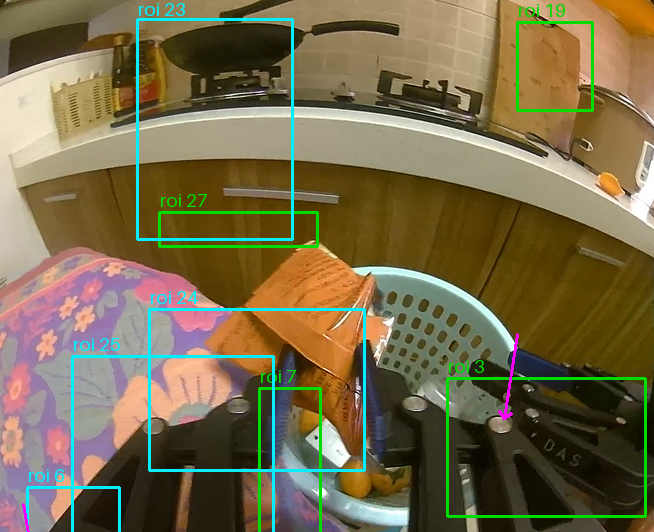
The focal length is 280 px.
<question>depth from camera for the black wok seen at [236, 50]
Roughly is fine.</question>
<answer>0.40 meters</answer>
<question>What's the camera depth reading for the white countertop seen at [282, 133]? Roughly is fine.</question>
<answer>0.28 meters</answer>
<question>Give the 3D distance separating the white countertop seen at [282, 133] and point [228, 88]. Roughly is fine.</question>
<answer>0.34 meters</answer>
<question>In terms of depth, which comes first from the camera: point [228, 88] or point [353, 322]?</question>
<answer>point [353, 322]</answer>
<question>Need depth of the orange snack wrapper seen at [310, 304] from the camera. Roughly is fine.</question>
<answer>0.12 meters</answer>
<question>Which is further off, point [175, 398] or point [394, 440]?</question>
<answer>point [175, 398]</answer>
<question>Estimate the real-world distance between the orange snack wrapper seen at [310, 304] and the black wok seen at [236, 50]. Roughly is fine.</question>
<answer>0.54 meters</answer>
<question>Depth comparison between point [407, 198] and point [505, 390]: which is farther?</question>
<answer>point [407, 198]</answer>
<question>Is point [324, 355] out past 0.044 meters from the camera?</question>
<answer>yes</answer>
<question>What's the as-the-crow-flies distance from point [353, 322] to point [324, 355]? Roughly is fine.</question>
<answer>0.02 meters</answer>
